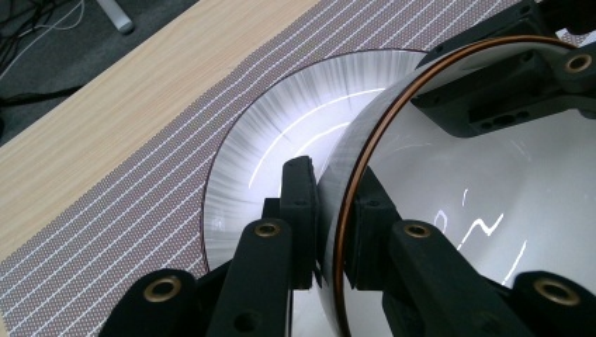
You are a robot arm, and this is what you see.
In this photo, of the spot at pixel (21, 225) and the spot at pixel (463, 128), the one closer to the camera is the spot at pixel (463, 128).
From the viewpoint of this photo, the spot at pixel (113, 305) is 18.0 cm away.
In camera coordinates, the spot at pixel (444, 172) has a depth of 12.7 cm.
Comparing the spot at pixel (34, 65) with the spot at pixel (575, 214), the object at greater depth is the spot at pixel (34, 65).
